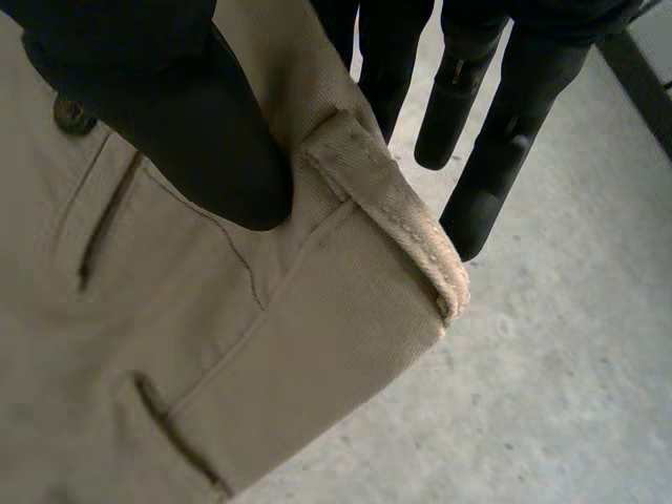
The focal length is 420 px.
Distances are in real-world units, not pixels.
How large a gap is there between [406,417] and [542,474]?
281mm

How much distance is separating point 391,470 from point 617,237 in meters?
0.76

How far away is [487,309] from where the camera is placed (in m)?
0.74

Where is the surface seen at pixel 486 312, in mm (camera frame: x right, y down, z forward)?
(274, 113, 734)

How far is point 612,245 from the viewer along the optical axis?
93.0 centimetres

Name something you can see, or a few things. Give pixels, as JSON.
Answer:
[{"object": "waistband", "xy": [395, 208]}]

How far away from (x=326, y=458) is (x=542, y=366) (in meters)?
0.44

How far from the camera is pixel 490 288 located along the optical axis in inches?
29.60

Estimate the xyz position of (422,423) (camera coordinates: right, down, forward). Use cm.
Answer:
(13.7, 26.7, 62.8)

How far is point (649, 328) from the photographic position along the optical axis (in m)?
0.90

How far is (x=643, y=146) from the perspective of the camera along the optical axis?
3.580 ft

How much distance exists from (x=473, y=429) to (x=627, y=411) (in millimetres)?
385

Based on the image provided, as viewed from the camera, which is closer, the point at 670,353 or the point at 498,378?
the point at 498,378

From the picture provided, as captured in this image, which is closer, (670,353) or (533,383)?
(533,383)

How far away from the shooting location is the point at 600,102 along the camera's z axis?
3.488 ft

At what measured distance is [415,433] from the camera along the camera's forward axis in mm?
619

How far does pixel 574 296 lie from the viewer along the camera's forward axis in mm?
839

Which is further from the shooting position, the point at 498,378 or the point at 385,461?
the point at 498,378
